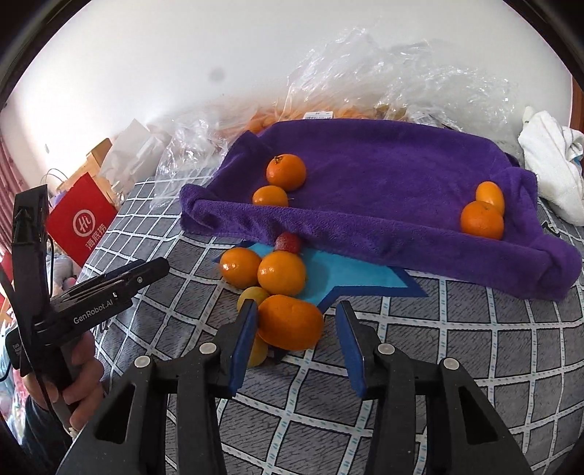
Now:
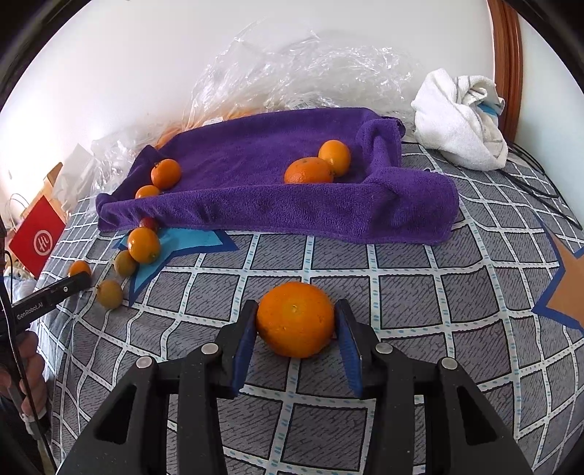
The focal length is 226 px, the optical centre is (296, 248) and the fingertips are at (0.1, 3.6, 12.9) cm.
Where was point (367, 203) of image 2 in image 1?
[538, 268]
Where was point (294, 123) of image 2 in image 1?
[422, 139]
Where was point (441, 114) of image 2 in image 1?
[556, 168]
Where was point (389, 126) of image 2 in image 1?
[532, 179]
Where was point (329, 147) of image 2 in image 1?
[489, 191]
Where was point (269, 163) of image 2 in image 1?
[420, 187]
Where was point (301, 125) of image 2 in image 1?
[429, 143]
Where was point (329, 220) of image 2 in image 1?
[508, 277]
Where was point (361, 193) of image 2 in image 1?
[538, 260]
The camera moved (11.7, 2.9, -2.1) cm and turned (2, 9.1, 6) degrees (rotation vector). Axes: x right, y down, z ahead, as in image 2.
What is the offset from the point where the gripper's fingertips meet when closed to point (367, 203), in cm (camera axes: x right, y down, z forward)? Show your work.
Match in image 1: (538, 268)
Lens distortion: too large to triangulate
Depth by eye ~ 13.6 cm
Right of the camera ~ 4.5 cm
Down from the camera ~ -2.9 cm
From the fingertips = (right, down, depth) - fingertips = (4.5, -2.9, 13.6) - (0.1, 3.6, 12.9) = (4.4, -6.5, 0.7) cm
Between the fingers? no
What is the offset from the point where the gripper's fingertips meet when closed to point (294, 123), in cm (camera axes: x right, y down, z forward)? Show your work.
Match in image 1: (422, 139)
Lens distortion: too large to triangulate
Depth by eye ~ 28.8 cm
Right of the camera ~ -0.3 cm
Down from the camera ~ -18.0 cm
From the fingertips = (right, down, depth) - fingertips = (-0.3, -18.0, 28.8) - (0.1, 3.6, 12.9) = (-0.4, -21.6, 15.9) cm
Between the fingers? no
